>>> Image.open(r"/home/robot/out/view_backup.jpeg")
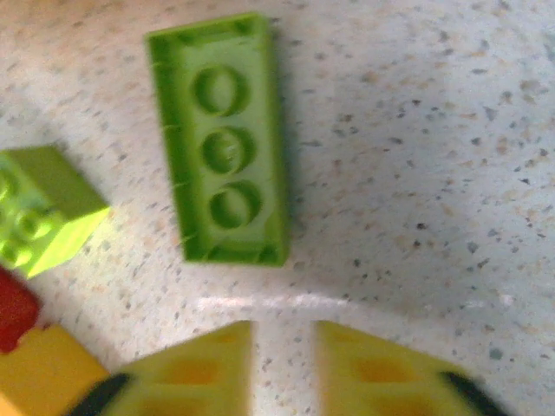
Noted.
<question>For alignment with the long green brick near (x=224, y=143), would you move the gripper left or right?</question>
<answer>Left.</answer>
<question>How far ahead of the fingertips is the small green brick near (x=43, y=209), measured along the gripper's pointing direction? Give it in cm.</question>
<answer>About 2.6 cm.</answer>
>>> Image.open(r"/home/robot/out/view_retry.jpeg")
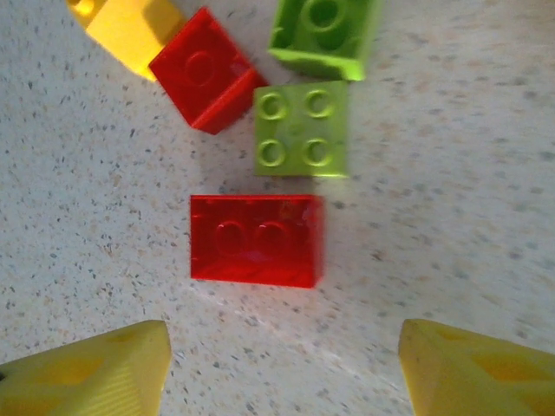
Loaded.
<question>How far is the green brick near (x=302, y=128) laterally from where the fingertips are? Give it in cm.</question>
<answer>Right 0.6 cm.</answer>
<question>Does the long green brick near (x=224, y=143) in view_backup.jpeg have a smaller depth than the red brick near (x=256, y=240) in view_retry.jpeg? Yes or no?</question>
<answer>Yes.</answer>
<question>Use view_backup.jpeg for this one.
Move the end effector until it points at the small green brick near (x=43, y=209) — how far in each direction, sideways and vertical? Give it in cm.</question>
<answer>Left 7.5 cm / up 2.6 cm.</answer>
